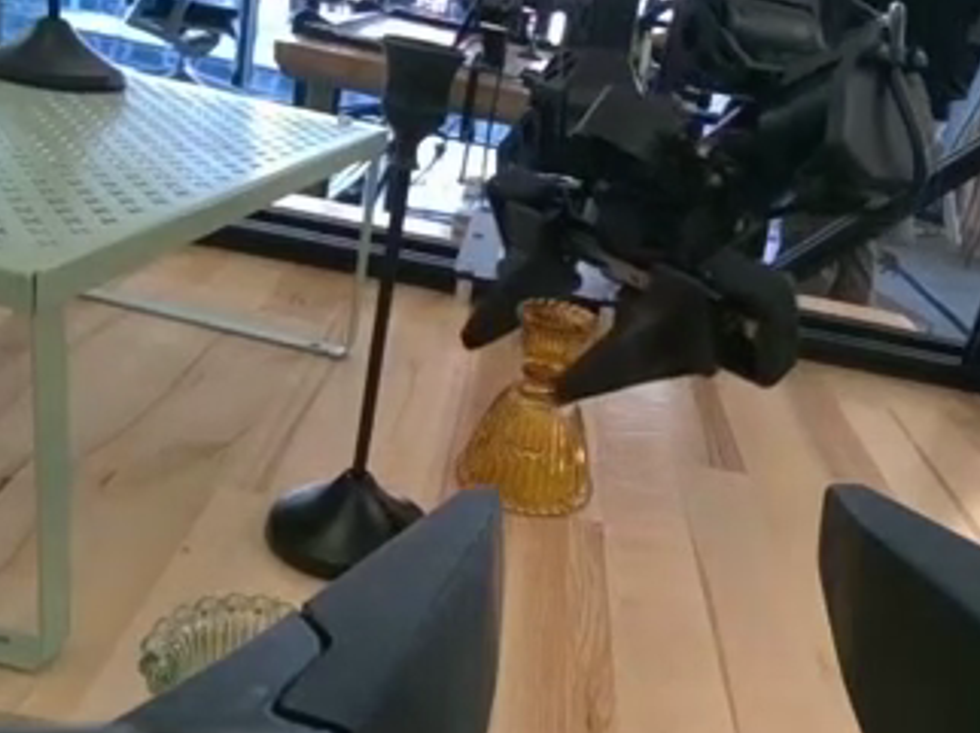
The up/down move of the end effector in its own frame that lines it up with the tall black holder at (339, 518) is 15.2 cm down.
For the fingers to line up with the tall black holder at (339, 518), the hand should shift 11.5 cm to the left.
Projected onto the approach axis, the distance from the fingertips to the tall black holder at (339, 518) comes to 28.2 cm.
